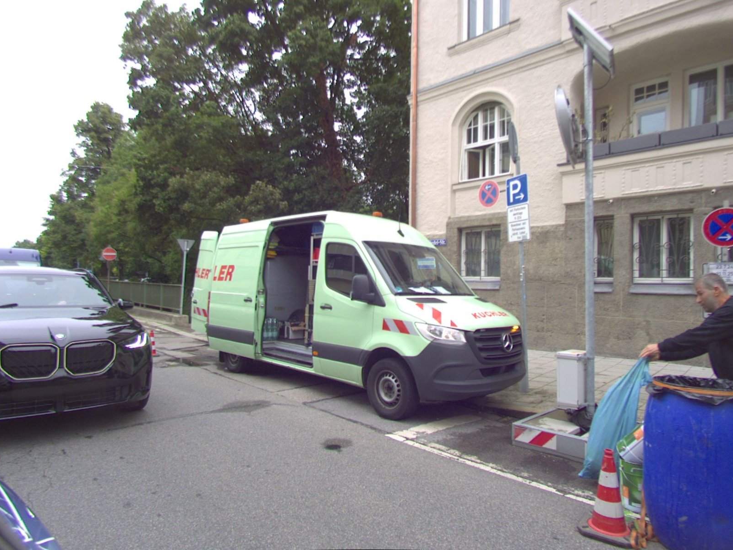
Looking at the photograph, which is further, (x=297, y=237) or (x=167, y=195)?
(x=167, y=195)

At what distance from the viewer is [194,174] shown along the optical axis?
66.6 feet

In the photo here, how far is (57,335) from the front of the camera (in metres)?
4.50

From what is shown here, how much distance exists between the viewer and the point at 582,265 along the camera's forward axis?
935cm

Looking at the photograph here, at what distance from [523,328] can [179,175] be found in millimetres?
19304

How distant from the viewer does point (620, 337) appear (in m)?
8.86

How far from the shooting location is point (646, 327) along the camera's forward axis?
8570mm

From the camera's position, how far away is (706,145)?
7.84 meters

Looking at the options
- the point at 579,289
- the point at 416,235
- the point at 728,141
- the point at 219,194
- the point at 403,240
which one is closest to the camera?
the point at 403,240

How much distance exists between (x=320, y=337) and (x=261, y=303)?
1670 millimetres

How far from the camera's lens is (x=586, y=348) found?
9313 mm

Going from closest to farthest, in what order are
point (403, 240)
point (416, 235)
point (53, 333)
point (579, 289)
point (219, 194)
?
point (53, 333) → point (403, 240) → point (416, 235) → point (579, 289) → point (219, 194)

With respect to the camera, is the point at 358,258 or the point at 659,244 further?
the point at 659,244

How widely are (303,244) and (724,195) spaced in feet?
23.9

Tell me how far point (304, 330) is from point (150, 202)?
16232 mm

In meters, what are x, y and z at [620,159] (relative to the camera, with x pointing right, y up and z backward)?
(5.08, 2.24, -9.08)

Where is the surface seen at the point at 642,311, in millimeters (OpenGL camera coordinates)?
(5221, -678, -8592)

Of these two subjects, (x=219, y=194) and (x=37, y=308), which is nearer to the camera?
(x=37, y=308)

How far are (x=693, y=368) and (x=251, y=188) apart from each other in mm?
20671

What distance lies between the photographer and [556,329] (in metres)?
9.72

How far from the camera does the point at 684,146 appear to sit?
8.07 m

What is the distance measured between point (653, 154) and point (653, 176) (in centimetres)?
39

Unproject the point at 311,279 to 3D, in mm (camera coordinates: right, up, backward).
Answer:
(-833, -63, -6872)
